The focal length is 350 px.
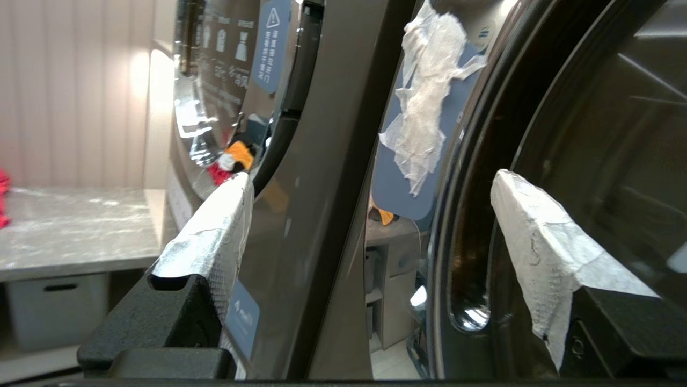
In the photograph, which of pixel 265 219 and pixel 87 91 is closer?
pixel 265 219

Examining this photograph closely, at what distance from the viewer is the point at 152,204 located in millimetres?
1229

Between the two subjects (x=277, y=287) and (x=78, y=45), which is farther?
(x=78, y=45)

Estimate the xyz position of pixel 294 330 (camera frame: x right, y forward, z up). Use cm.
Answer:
(-6.3, 44.3, -17.3)

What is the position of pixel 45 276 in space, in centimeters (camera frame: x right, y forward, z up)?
(-83.4, 97.0, -23.1)

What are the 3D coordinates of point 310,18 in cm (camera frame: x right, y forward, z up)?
(-3.6, 36.5, 18.3)

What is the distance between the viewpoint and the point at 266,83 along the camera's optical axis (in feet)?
1.390

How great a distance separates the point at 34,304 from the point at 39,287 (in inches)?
2.36

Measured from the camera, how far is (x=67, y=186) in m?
1.198

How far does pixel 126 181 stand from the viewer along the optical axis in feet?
4.199

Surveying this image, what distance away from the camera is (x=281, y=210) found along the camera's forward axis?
41.9cm

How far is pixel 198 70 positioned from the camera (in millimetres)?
620

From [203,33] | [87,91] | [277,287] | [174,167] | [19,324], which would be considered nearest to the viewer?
[277,287]

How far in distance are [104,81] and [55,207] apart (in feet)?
1.400

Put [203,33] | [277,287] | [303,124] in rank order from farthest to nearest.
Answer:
[203,33] → [277,287] → [303,124]

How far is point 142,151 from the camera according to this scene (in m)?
1.265

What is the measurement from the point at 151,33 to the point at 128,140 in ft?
1.219

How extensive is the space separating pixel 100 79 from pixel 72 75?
2.76 inches

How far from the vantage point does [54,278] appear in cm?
98.3

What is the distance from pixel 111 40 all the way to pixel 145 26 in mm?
110

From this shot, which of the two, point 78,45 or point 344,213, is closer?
point 344,213

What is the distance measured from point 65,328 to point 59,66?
31.42 inches

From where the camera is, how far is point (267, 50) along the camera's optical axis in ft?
1.386
